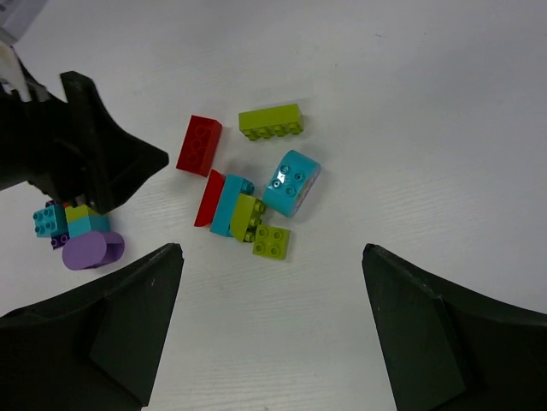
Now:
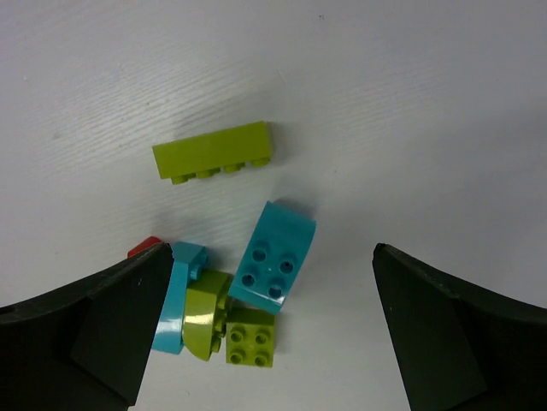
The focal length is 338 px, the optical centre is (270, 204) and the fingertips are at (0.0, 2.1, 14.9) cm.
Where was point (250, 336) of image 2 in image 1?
[271, 232]
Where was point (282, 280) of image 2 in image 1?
[294, 184]
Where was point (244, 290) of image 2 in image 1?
[271, 190]
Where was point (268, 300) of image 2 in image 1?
[285, 196]
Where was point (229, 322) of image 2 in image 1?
[260, 224]
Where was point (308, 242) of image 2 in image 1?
[312, 168]
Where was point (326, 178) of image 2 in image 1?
[332, 147]
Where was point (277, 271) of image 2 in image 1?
[292, 180]
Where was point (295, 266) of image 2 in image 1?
[303, 178]
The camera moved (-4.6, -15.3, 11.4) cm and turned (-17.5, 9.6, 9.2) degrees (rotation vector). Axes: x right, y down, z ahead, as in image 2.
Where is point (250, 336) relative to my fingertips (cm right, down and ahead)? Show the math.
Match in image 1: (271, 232)
Lens distortion: small
Without the rotation = (271, 232) rotated by (17.5, -9.6, -9.2) degrees = (209, 131)
Shift in y = 131 - 336 = -205 px
Pixels from centre = 131 - 204 = -73 px
Depth = (focal length * move down - pixels from centre * move ahead) / shift = (338 * (-15.3) - (-73) * 11.4) / (-205) = (-5171.4 - (-832.2)) / (-205) = -4339.2 / (-205) = 21.2 cm
Right of the camera = (x - centre x) * depth / focal length = (250 - 270) * 21.2 / 338 = -1.3 cm
Down from the camera = (y - centre y) * depth / focal length = (336 - 204) * 21.2 / 338 = 8.3 cm
Offset = (right, down, depth) - fingertips = (-1.3, 8.3, 21.2) - (0.0, 2.1, 14.9) = (-1.3, 6.2, 6.3) cm
Between the fingers? no
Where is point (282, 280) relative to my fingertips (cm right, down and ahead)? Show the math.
Match in image 1: (294, 184)
Lens distortion: small
Without the rotation = (294, 184) rotated by (17.5, -9.6, -9.2) degrees = (224, 76)
Shift in y = 76 - 280 = -204 px
Pixels from centre = 76 - 204 = -128 px
Depth = (focal length * move down - pixels from centre * move ahead) / shift = (338 * (-15.3) - (-128) * 11.4) / (-204) = (-5171.4 - (-1459.2)) / (-204) = -3712.2 / (-204) = 18.2 cm
Right of the camera = (x - centre x) * depth / focal length = (282 - 270) * 18.2 / 338 = 0.6 cm
Down from the camera = (y - centre y) * depth / focal length = (280 - 204) * 18.2 / 338 = 4.1 cm
Offset = (right, down, depth) - fingertips = (0.6, 4.1, 18.2) - (0.0, 2.1, 14.9) = (0.6, 2.0, 3.3) cm
Between the fingers? no
